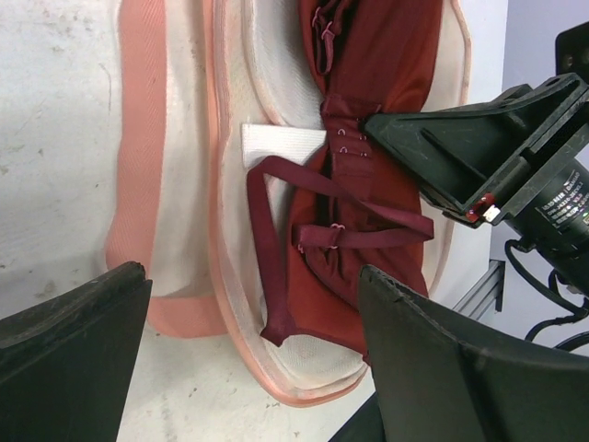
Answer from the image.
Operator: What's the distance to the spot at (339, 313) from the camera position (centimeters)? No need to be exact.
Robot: I'd estimate 25 cm.
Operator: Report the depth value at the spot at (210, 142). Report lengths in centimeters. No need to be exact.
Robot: 20 cm, roughly.
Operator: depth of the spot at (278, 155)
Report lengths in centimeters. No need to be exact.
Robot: Estimated at 22 cm.
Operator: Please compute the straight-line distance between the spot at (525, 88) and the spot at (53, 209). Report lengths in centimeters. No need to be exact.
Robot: roughly 29 cm
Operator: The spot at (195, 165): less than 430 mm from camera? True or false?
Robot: true
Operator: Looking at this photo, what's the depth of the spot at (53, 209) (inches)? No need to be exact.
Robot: The depth is 6 in.
